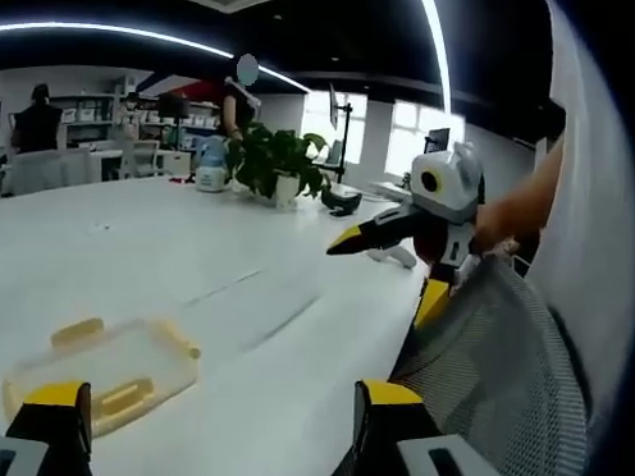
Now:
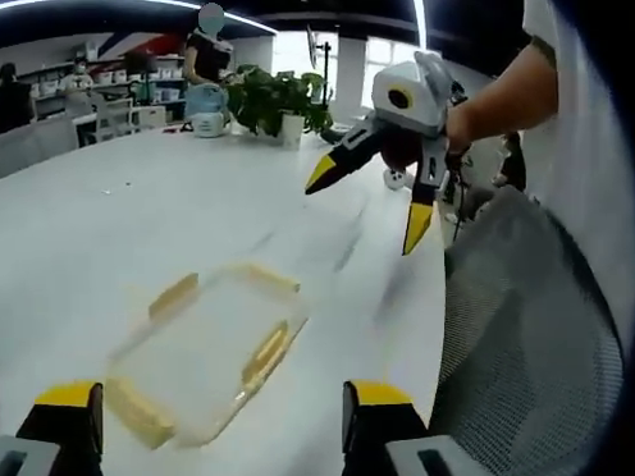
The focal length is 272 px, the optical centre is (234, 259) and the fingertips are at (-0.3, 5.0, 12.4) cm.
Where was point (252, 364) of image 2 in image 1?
[96, 406]
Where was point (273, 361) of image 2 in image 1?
[130, 411]
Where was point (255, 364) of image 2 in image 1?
[99, 407]
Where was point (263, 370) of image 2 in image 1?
[113, 416]
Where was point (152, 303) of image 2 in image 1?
[54, 335]
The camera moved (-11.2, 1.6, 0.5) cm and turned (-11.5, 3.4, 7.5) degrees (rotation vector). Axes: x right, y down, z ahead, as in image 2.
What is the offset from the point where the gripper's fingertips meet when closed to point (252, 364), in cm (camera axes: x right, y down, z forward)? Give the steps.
Same point in image 1: (96, 406)
Lens distortion: too large to triangulate
Depth by eye: about 17.6 cm
Right of the camera: about 1.3 cm
Down from the camera: about 7.2 cm
Offset = (right, down, depth) - fingertips = (1.3, 7.2, 17.6) - (-0.3, 5.0, 12.4) = (1.6, 2.2, 5.2) cm
Between the fingers? no
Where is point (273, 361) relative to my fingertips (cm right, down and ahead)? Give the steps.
Same point in image 1: (130, 411)
Lens distortion: too large to triangulate
Depth by eye: about 19.5 cm
Right of the camera: about 3.0 cm
Down from the camera: about 7.8 cm
Offset = (right, down, depth) - fingertips = (3.0, 7.8, 19.5) - (-0.3, 5.0, 12.4) = (3.3, 2.8, 7.1) cm
Between the fingers? no
